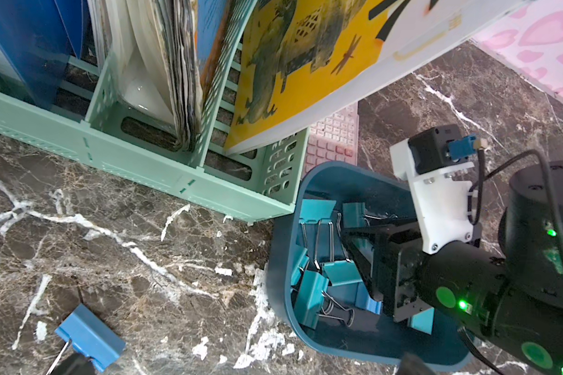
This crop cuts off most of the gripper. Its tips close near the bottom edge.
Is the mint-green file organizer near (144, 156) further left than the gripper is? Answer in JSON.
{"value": true}
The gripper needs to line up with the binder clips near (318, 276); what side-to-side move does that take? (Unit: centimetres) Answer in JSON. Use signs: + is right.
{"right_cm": 8.0}
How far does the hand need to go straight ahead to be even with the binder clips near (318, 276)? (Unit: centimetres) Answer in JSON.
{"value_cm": 19.1}
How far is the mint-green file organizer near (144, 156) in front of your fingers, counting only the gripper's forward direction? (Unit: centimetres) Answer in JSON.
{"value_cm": 14.6}
